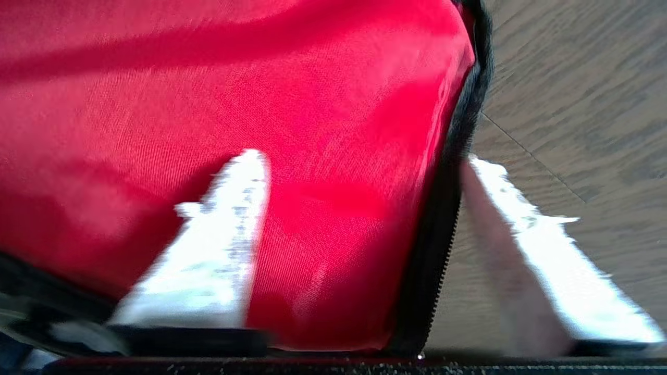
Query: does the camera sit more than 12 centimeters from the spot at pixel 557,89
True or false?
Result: True
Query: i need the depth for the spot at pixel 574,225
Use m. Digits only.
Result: 0.278
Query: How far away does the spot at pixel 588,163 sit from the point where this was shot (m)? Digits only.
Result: 0.236
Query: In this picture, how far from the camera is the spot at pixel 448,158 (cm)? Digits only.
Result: 13.1
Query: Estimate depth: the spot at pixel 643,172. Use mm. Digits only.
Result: 233
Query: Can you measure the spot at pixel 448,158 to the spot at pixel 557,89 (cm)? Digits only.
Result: 12.7
